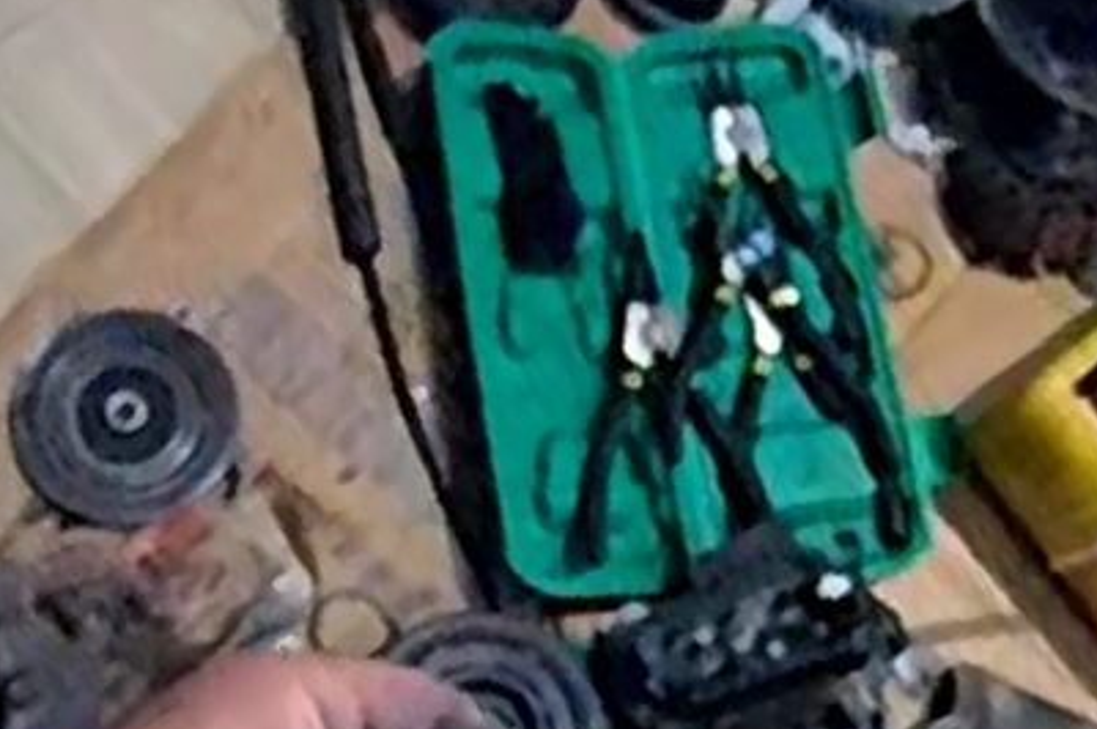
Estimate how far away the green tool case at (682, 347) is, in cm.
101.4
